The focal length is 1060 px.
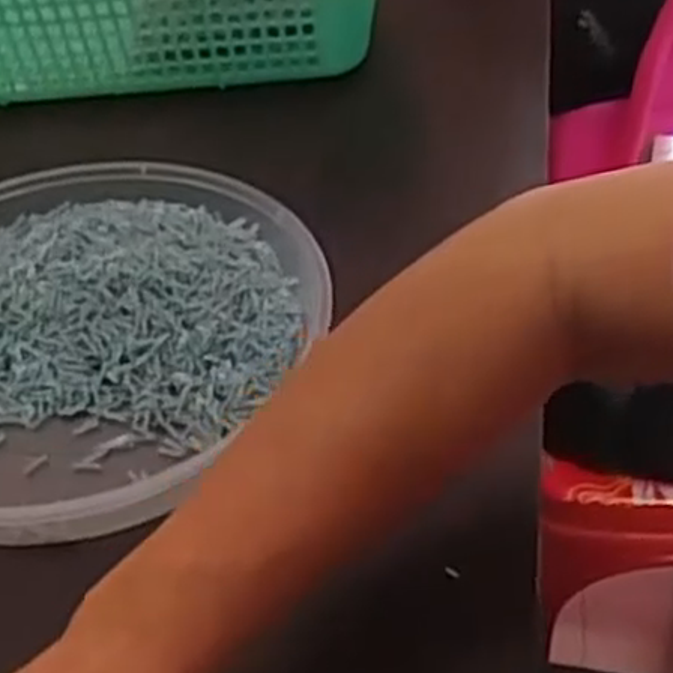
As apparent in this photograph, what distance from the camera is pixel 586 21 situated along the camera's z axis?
121.3 cm

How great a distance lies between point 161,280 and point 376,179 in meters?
0.248

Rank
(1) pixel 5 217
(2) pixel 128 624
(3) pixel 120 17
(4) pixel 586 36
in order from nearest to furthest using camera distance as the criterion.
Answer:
(2) pixel 128 624 < (1) pixel 5 217 < (3) pixel 120 17 < (4) pixel 586 36

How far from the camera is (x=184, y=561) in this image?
1.007 ft

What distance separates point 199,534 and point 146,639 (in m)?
0.034

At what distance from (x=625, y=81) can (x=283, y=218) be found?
87.1 centimetres

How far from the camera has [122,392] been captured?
478 millimetres

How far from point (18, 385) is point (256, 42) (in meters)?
0.280

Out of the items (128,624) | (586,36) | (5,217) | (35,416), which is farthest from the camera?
(586,36)

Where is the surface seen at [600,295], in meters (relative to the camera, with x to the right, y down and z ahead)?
(0.085, -0.013, 0.340)

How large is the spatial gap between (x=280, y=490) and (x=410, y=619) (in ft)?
0.438

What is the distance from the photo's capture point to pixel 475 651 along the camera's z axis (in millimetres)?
398

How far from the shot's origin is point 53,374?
0.482 m

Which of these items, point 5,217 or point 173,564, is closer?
point 173,564

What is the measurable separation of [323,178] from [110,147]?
138 millimetres

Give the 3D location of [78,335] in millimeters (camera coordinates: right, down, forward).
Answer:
(-118, 0, 490)

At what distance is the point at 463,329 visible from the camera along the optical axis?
1.107 ft

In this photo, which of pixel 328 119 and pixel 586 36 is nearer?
pixel 328 119

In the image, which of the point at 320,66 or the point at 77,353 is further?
the point at 320,66

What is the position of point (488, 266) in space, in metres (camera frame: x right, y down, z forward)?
(0.050, -0.023, 0.350)

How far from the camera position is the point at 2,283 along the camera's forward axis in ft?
1.693

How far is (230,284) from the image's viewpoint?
19.81 inches

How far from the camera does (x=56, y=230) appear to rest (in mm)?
532
